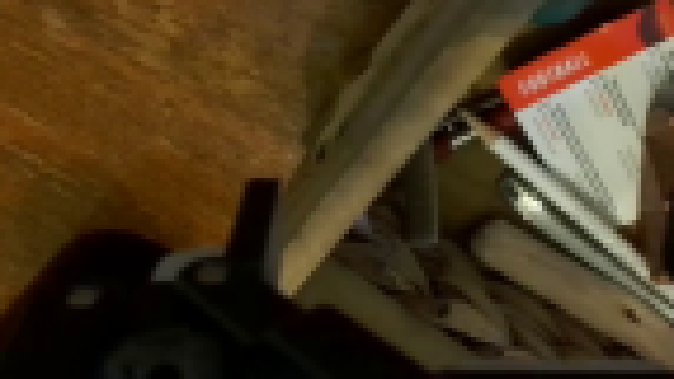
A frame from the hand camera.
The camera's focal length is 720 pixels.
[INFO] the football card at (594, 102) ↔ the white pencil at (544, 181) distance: 36 mm
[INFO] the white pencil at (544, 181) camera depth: 277 mm
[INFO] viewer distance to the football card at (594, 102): 265 mm
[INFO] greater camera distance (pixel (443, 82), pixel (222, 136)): Pixel (222, 136)
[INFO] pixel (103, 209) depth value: 335 mm
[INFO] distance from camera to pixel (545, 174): 278 mm
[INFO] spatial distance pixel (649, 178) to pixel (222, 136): 173 mm
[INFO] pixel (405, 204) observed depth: 276 mm
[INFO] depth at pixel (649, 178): 272 mm
